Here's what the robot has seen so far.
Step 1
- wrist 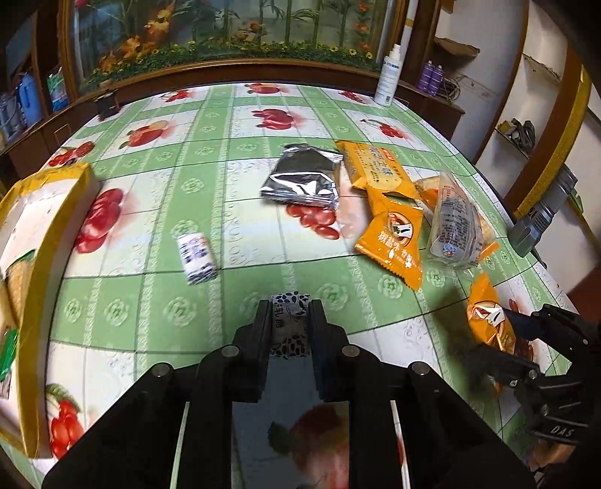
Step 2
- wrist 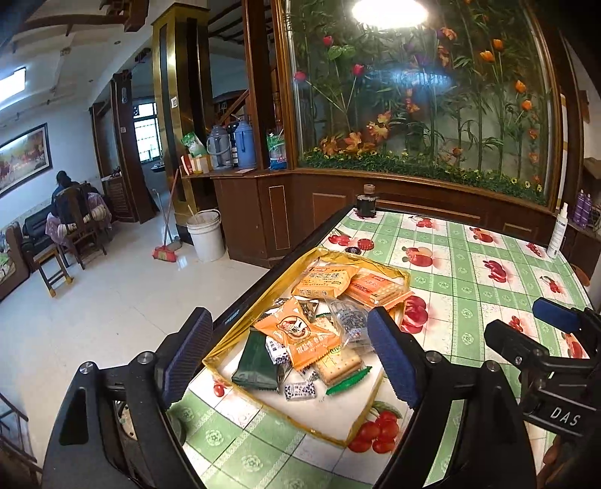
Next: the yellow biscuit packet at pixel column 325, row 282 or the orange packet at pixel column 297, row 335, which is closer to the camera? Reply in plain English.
The orange packet is nearer the lens.
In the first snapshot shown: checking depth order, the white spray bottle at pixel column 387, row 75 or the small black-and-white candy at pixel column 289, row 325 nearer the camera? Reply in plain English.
Pretty sure it's the small black-and-white candy.
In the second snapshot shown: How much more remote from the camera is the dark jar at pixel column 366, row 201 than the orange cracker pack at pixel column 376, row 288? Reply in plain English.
32.5 cm behind.
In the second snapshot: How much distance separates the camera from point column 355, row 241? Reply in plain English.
Roughly 54.2 cm from the viewpoint.
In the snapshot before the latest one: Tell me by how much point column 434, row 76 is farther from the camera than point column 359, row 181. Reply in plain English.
It's 67.2 cm deeper.
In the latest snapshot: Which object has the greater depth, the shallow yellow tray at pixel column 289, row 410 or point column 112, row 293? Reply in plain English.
Probably point column 112, row 293.
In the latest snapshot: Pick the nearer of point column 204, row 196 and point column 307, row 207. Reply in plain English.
Looks like point column 307, row 207.
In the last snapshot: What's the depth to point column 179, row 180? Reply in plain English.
Looks like 197.8 cm.
